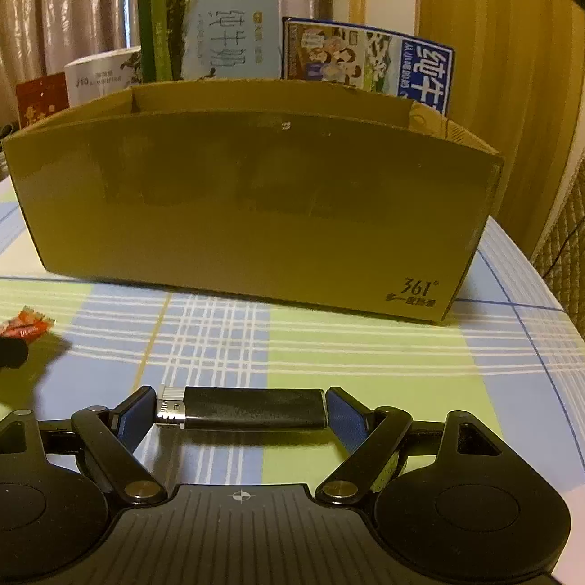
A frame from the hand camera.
Looking at this photo, what's the depth of the black lighter at (242, 407)?

5 in

Need the black lighter at (242, 407)'s length.

3 in

